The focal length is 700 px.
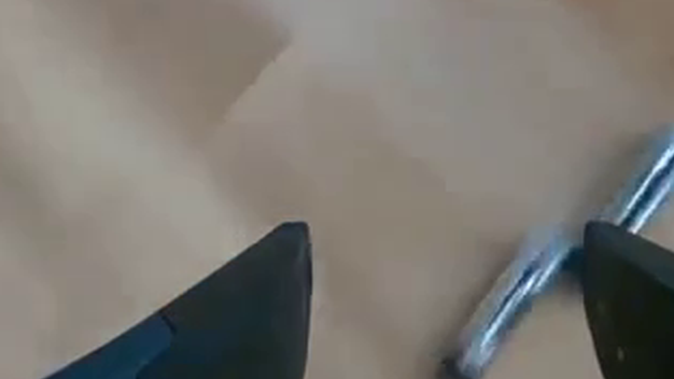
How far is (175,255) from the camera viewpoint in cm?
17.7

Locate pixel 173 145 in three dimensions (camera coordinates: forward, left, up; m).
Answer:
(0.172, 0.039, 0.011)

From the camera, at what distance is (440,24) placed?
155 mm

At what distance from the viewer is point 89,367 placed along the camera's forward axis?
66 millimetres

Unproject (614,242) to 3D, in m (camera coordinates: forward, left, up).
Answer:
(0.095, -0.038, -0.007)

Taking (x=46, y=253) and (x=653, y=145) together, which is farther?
(x=46, y=253)

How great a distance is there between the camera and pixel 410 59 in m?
0.16

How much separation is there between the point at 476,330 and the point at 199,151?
0.08 meters

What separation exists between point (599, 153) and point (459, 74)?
36 mm

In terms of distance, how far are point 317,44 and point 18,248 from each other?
0.09 m

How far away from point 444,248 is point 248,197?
48 millimetres

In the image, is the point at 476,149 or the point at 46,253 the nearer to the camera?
the point at 476,149

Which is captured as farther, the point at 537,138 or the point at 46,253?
the point at 46,253

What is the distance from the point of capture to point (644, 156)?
15.3 cm

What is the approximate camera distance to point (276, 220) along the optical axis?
0.17 metres

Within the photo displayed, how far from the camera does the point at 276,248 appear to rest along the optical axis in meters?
0.10

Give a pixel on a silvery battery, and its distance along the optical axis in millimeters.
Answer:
(504,313), 166 millimeters

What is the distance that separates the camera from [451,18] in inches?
6.07
